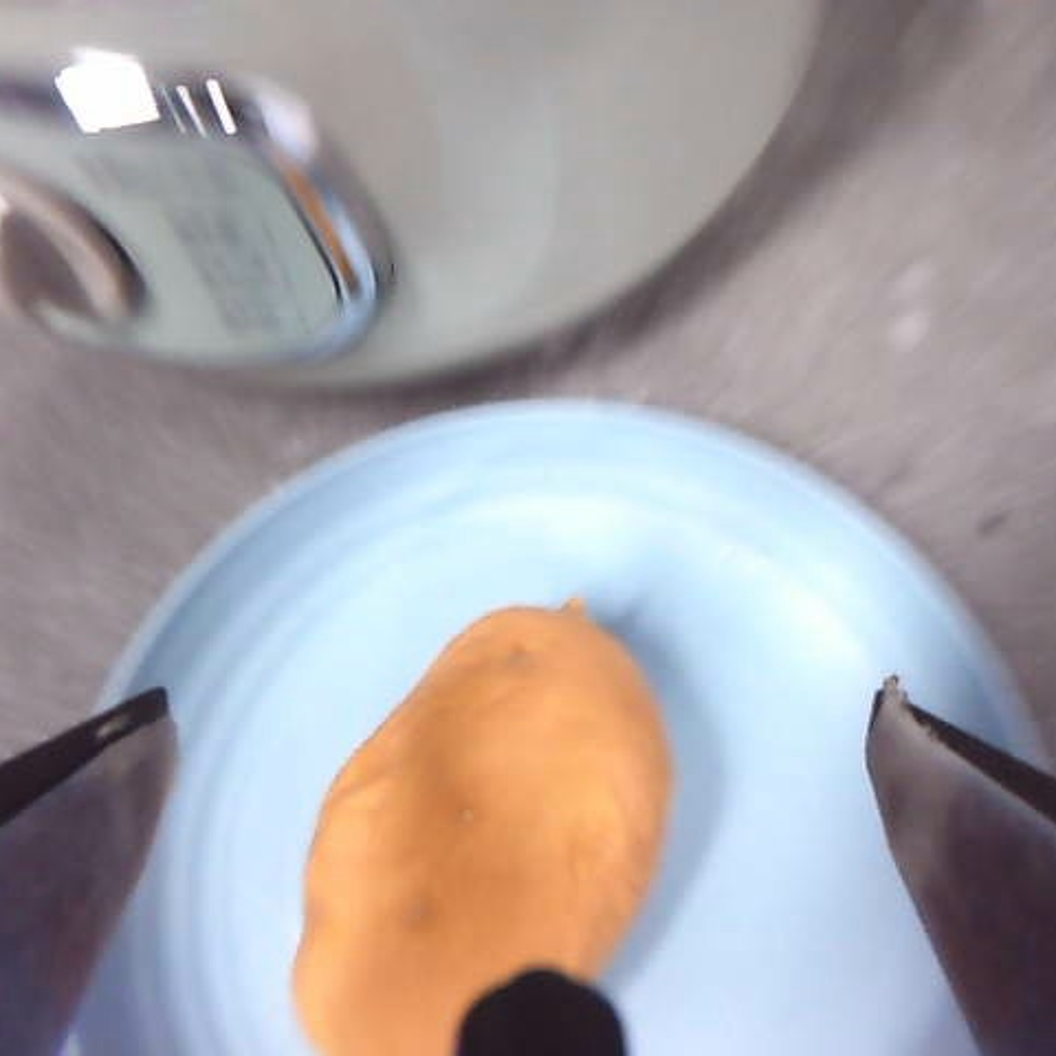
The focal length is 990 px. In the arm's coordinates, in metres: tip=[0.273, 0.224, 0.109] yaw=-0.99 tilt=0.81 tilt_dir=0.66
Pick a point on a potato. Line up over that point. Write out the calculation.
Potato: pixel (491, 834)
Spot straight below the gripper: (540, 775)
Offset right in the picture ~ -0.009 m
Offset up in the picture ~ -0.010 m
Picture right, in the arm's axes = (cos(yaw), sin(yaw)) = (cos(-0.99), sin(-0.99)) = (0.549, -0.836)
Picture up, in the arm's axes = (-sin(yaw), cos(yaw)) = (0.836, 0.549)
Move = offset right * picture right + offset up * picture up = -0.009 * (0.549, -0.836) + (-0.010) * (0.836, 0.549) = (-0.013, 0.002) m
Goal = tip + move = (0.273, 0.224) + (-0.013, 0.002) = (0.260, 0.226) m
Distance to move = sqrt((-0.013)**2 + 0.002**2) = 0.013 m
Lined up before moving (within 0.02 m)? 0.013 < 0.02, so yes
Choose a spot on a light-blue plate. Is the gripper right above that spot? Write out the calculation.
Light-blue plate: pixel (764, 599)
Spot straight below the gripper: (540, 775)
Offset right in the picture ~ 0.050 m
Offset up in the picture ~ 0.049 m
Picture right, in the arm's axes = (cos(yaw), sin(yaw)) = (cos(-0.99), sin(-0.99)) = (0.549, -0.836)
Picture up, in the arm's axes = (-sin(yaw), cos(yaw)) = (0.836, 0.549)
Move = offset right * picture right + offset up * picture up = 0.050 * (0.549, -0.836) + 0.049 * (0.836, 0.549) = (0.068, -0.015) m
Goal = tip + move = (0.273, 0.224) + (0.068, -0.015) = (0.341, 0.209) m
Distance to move = sqrt(0.068**2 + (-0.015)**2) = 0.070 m
Lined up (within 0.02 m)? 0.070 >= 0.02, so no
